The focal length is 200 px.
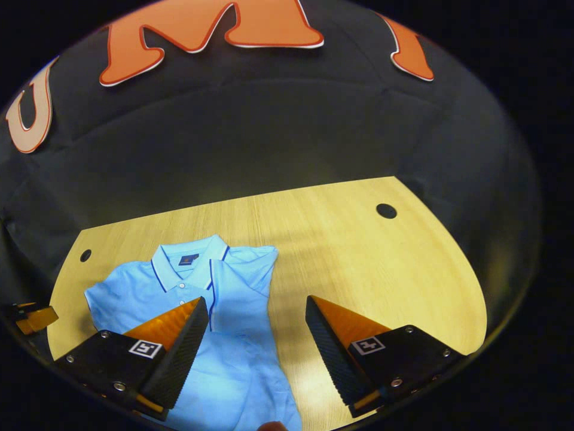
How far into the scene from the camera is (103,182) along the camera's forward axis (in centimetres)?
28.0

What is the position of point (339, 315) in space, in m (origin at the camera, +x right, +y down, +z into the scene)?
(0.038, 0.074, 0.109)

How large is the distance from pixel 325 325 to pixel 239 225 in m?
0.33

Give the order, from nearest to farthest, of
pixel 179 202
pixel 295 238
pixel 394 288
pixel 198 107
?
1. pixel 198 107
2. pixel 394 288
3. pixel 295 238
4. pixel 179 202

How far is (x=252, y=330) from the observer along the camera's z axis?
22.1cm

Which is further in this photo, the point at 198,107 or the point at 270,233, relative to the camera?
the point at 270,233

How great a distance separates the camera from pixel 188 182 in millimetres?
374

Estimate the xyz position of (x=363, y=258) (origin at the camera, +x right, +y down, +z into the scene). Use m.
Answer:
(0.143, 0.086, 0.321)

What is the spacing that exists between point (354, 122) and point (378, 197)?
22.1 cm

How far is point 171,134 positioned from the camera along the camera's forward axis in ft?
0.86

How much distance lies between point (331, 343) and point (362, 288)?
22.7cm

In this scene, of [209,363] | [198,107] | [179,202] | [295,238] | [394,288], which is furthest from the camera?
[179,202]

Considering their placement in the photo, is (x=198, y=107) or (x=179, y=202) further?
(x=179, y=202)

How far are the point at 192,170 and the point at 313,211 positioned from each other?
0.28m

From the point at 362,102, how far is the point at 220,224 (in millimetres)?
416

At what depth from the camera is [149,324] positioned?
0.08 m

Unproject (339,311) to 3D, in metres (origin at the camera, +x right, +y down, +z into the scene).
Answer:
(0.039, 0.074, 0.114)

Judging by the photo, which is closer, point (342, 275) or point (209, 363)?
point (209, 363)

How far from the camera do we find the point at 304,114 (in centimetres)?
29.6

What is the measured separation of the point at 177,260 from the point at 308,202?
0.32 metres

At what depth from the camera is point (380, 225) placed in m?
0.38

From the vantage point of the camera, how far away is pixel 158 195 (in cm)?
37.7

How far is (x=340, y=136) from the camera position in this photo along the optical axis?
13.99 inches
